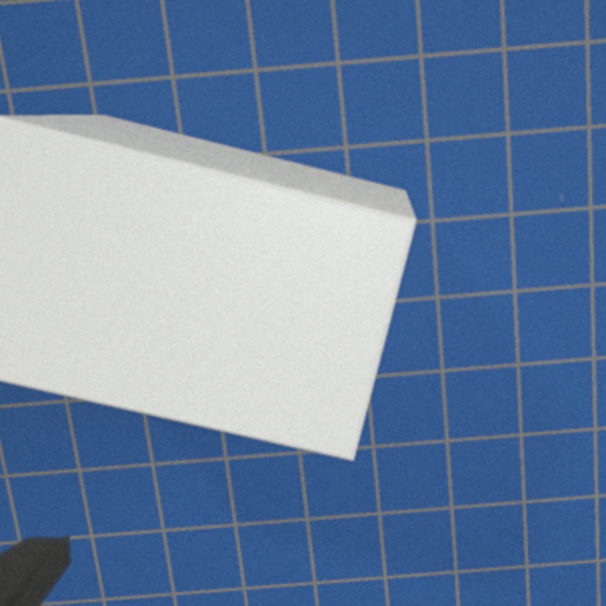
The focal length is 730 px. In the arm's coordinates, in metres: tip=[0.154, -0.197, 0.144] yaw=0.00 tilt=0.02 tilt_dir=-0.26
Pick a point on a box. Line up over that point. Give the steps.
Box: pixel (184, 279)
Going straight down, the gripper lands at: (411, 350)
Offset right in the picture ≈ -0.047 m
Offset up in the picture ≈ 0.031 m
Picture right, in the arm's axes = (cos(yaw), sin(yaw)) = (cos(0.00), sin(0.00)) = (1.000, 0.000)
Picture up, in the arm's axes = (-sin(yaw), cos(yaw)) = (0.000, 1.000)
Move = offset right × picture right + offset up × picture up = -0.047 × (1.000, 0.000) + 0.031 × (0.000, 1.000) = (-0.047, 0.031) m
Target = tip + move = (0.154, -0.197) + (-0.047, 0.031) = (0.107, -0.166) m
Distance to move = √((-0.047)² + 0.031²) = 0.056 m
Lined up before moving (within 0.02 m)? 0.056 ≥ 0.02, so no
